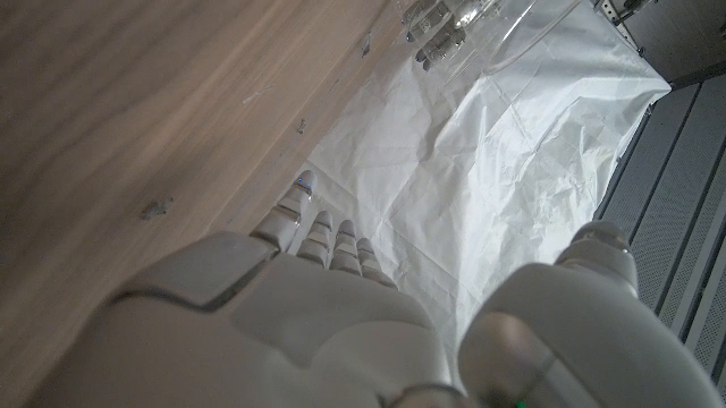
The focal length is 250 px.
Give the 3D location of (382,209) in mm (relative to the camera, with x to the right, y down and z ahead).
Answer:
(41, -10, 683)

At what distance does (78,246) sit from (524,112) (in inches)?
36.72

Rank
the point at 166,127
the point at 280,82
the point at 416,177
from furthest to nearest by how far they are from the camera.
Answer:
1. the point at 416,177
2. the point at 280,82
3. the point at 166,127

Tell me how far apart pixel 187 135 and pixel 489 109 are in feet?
2.555

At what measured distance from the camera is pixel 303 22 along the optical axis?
0.604 feet

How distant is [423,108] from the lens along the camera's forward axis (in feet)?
2.316

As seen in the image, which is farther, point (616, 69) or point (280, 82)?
point (616, 69)

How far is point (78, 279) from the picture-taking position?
142mm

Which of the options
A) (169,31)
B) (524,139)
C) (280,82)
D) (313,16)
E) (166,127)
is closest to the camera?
(169,31)

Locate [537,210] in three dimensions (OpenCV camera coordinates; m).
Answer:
(0.537, -0.008, 0.798)

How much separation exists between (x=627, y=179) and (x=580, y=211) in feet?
2.757

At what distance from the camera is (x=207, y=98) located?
0.464 ft

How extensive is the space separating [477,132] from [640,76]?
0.693 metres

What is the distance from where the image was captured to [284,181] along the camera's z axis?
1.899 feet

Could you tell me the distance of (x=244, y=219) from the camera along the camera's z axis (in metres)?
0.447

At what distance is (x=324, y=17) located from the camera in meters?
0.211

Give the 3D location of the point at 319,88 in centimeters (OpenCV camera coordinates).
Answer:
(-6.4, -15.2, 33.4)

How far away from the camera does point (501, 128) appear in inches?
29.56

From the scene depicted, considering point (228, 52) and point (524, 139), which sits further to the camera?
point (524, 139)

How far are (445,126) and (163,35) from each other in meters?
0.693

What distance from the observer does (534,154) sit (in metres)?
0.811

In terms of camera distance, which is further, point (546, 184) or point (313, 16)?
point (546, 184)

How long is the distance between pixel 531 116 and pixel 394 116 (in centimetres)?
43.9
